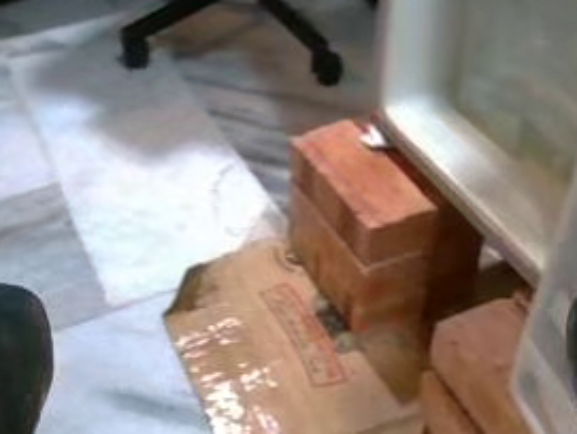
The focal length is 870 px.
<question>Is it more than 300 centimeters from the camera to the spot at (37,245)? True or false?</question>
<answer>False</answer>
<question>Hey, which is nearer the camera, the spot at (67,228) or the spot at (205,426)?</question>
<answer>The spot at (205,426)</answer>
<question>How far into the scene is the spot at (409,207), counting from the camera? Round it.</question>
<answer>99 centimeters</answer>
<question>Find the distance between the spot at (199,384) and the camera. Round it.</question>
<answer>103 centimeters</answer>
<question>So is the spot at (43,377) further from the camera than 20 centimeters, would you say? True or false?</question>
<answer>False</answer>
